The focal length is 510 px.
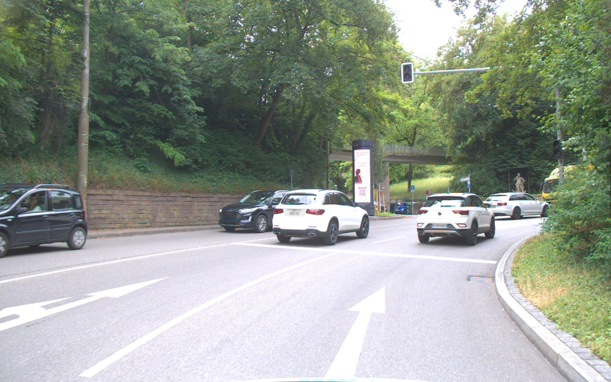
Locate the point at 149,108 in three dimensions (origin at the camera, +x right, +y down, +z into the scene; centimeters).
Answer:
(-773, -363, 2468)

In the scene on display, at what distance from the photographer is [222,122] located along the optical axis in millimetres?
31794

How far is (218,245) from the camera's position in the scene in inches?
573

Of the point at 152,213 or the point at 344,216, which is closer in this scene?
the point at 344,216

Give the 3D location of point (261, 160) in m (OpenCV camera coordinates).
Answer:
(-2.96, -1.57, 30.73)

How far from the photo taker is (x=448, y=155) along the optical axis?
193ft

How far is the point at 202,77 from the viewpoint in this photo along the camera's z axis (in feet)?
92.2

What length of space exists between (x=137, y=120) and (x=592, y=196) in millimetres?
20487

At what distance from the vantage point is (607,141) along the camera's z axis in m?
6.72

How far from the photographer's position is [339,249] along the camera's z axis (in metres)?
14.4

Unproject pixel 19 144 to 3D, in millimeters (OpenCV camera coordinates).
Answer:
(-10522, -1492, 18577)

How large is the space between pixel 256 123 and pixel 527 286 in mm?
29819

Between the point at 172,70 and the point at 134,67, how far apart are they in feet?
5.36

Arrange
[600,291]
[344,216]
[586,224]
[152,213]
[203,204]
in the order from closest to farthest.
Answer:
1. [600,291]
2. [586,224]
3. [344,216]
4. [152,213]
5. [203,204]

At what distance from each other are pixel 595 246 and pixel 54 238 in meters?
11.2

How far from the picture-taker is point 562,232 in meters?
8.43

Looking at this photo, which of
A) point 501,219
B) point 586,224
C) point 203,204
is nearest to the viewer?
point 586,224

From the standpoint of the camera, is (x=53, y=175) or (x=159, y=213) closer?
(x=53, y=175)

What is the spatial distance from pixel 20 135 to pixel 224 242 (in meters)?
7.71

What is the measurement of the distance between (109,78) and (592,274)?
19931mm

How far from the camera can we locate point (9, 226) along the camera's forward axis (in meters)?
10.9

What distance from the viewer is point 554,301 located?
21.0 feet

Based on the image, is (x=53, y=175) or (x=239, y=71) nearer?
(x=53, y=175)
